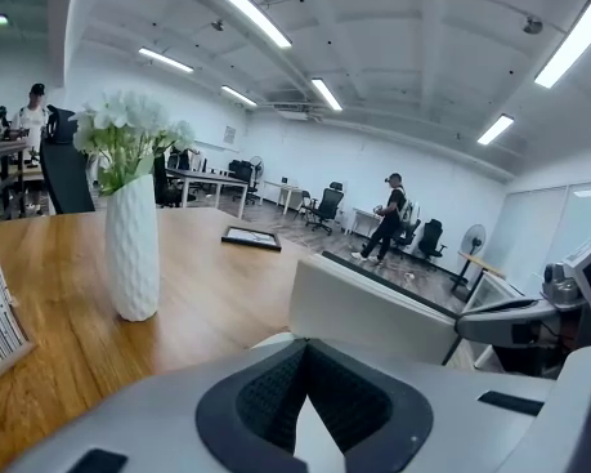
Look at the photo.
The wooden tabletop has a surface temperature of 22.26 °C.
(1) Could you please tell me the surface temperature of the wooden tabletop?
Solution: The surface temperature of the wooden tabletop is 22.26 °C.
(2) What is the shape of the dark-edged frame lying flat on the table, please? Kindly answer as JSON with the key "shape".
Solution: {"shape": "rectangular"}
(3) What's the camera depth reading for the point at (303, 221)?
Solution: 5.21 m
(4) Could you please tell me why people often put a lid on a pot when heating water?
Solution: A lid keeps heat and steam in, so the water boils sooner.
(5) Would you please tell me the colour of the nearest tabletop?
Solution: The nearest tabletop is brown.
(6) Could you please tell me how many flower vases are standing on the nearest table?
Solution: There is one flower vase on the nearest table.
